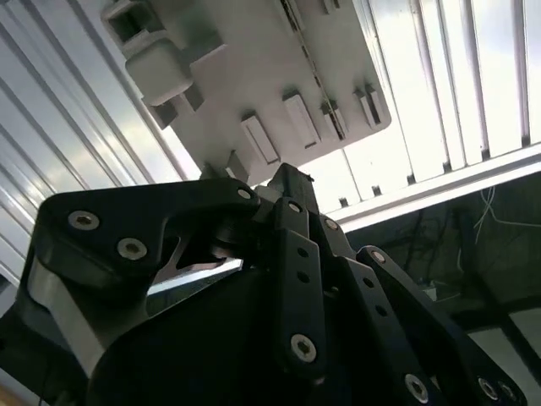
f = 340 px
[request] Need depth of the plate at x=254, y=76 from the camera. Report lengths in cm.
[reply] 31.9 cm
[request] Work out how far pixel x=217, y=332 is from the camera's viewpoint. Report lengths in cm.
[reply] 6.9 cm
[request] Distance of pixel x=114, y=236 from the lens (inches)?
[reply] 3.0 in
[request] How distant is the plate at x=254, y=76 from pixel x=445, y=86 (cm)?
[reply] 18.7 cm
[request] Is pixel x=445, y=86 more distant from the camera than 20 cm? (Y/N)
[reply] Y
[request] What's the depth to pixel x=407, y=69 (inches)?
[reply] 12.5 in
